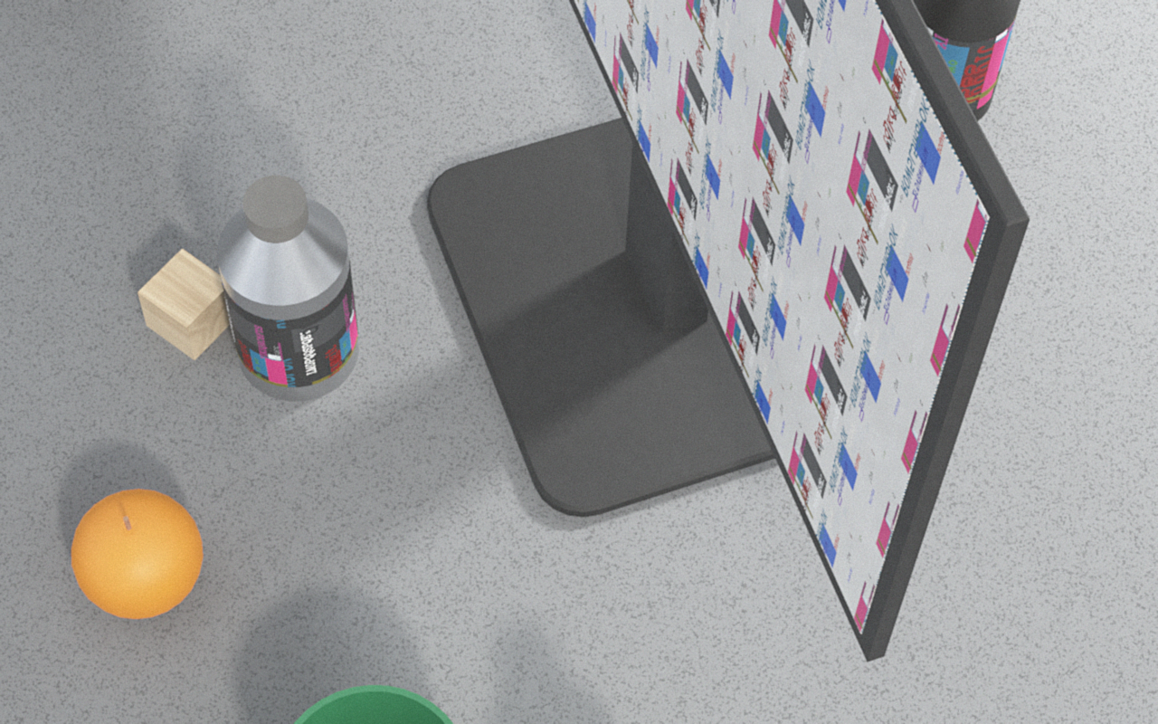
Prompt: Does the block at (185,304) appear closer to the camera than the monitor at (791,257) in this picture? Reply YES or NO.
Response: NO

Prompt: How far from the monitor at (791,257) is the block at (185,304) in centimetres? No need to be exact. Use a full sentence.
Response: The segment joining the block at (185,304) and the monitor at (791,257) has a length of 40cm.

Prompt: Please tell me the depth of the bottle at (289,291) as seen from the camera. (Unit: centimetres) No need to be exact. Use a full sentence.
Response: The distance from the camera to the bottle at (289,291) is 116cm.

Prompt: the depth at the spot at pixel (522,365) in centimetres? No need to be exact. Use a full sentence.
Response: The spot at pixel (522,365) has a depth from the camera of 125cm.

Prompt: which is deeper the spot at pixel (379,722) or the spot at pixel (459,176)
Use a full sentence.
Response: Comparing how far the spot at pixel (379,722) and the spot at pixel (459,176) are from the camera, the farther is the spot at pixel (459,176).

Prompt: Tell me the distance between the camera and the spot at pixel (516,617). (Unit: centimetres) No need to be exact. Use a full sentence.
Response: The spot at pixel (516,617) is at a depth of 119cm.

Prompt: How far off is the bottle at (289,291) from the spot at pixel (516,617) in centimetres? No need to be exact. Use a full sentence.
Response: The spot at pixel (516,617) and the bottle at (289,291) are 19cm apart.

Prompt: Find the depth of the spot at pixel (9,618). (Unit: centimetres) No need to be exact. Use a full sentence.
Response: The estimated depth of the spot at pixel (9,618) from the camera is 119cm.

